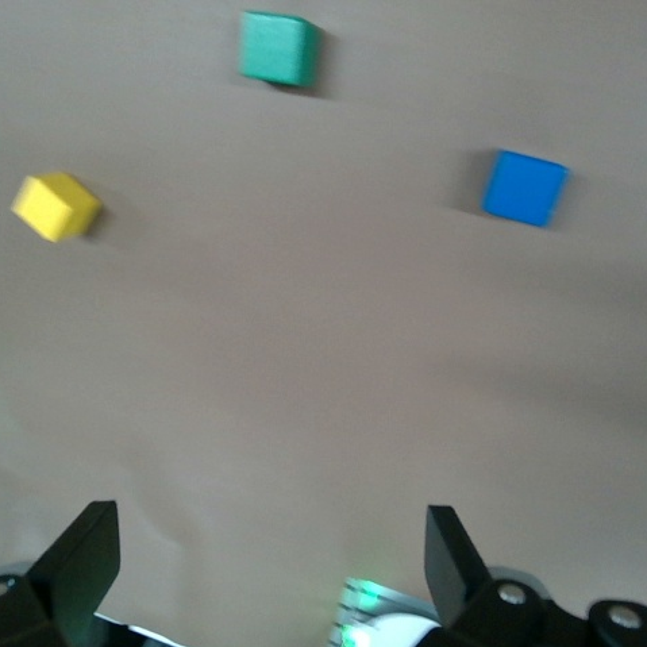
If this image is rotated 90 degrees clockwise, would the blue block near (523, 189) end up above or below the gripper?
Below.

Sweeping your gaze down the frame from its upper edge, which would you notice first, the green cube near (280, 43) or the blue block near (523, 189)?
The green cube.

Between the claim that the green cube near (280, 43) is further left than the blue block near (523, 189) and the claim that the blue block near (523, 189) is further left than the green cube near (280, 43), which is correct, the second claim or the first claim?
The first claim.

